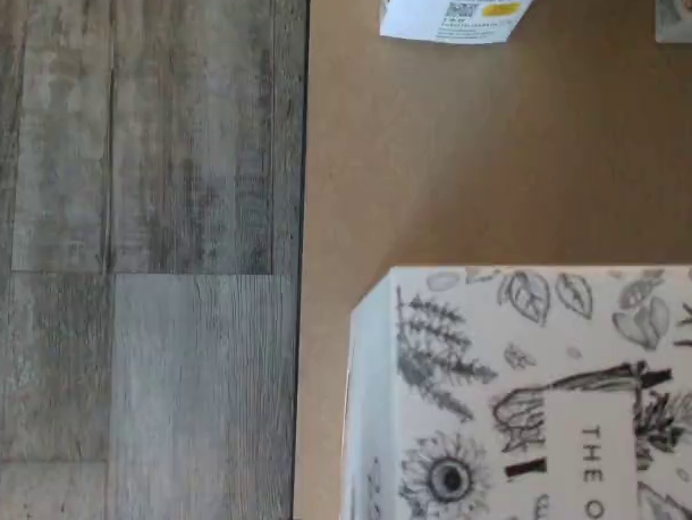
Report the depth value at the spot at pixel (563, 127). I'd estimate 0.311 m.
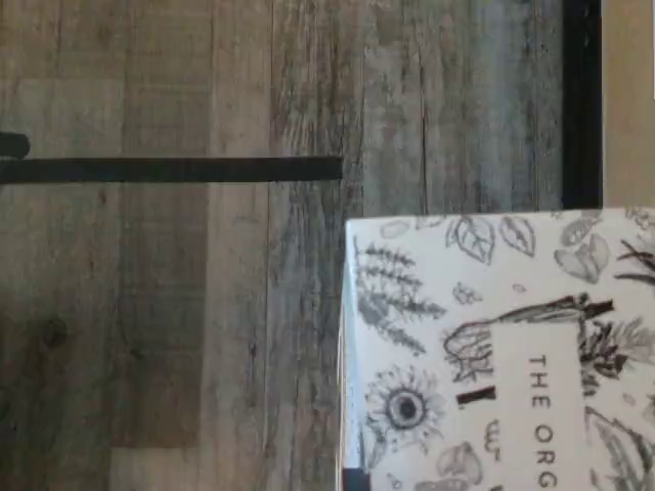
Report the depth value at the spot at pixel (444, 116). I'd estimate 0.478 m.
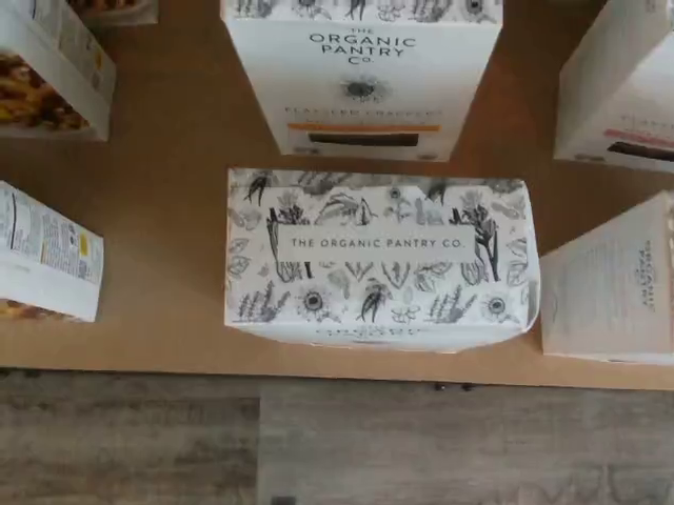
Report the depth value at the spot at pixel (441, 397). I'd estimate 0.490 m.
